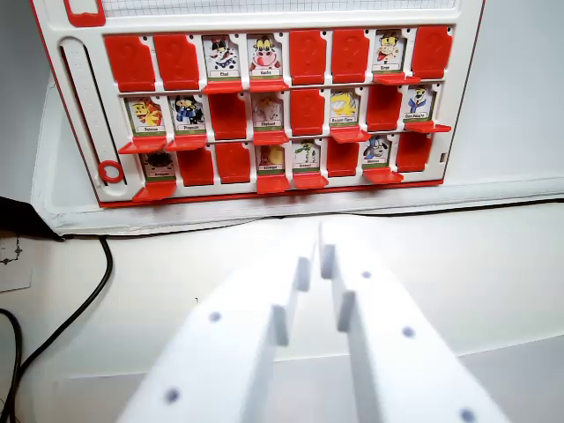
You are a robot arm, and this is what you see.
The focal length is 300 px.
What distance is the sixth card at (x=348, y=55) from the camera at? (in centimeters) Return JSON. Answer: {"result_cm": 22.9}
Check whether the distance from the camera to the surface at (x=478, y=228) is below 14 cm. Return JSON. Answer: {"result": false}
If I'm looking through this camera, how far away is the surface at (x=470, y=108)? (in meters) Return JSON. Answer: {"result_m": 0.279}
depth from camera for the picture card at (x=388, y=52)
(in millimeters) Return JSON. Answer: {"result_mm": 238}
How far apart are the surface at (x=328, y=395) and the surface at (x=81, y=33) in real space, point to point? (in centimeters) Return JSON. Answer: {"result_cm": 32.0}
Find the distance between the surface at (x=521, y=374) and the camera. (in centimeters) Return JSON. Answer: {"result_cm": 25.9}
